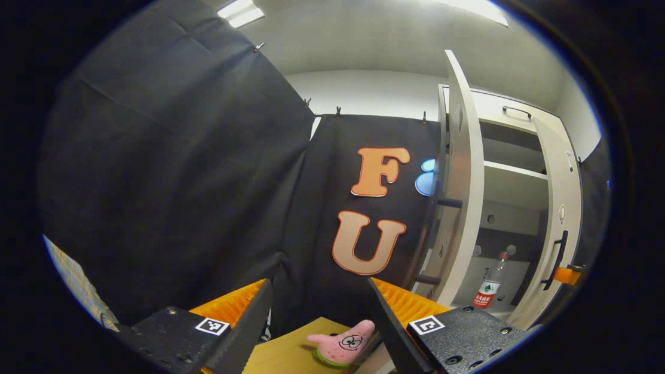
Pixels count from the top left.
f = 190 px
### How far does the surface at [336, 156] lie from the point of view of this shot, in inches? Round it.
42

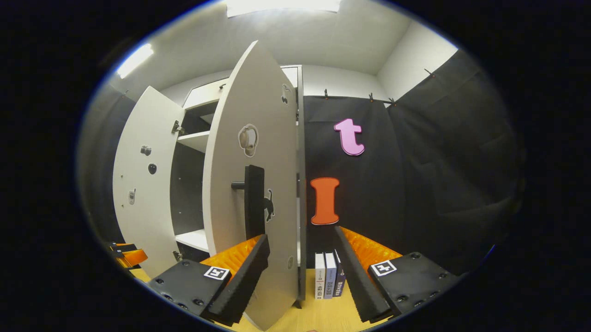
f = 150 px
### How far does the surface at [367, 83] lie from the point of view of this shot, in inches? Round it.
62

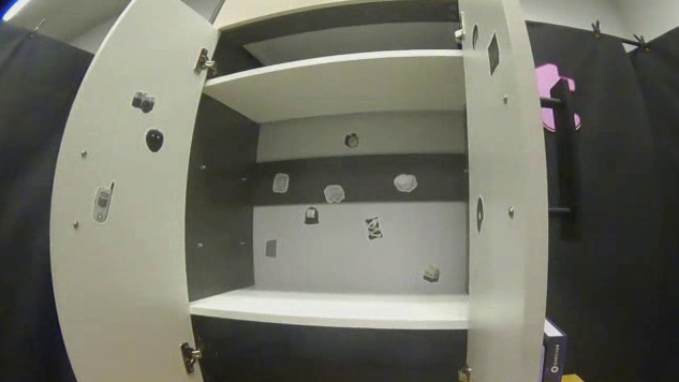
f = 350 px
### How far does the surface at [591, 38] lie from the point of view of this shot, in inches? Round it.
36

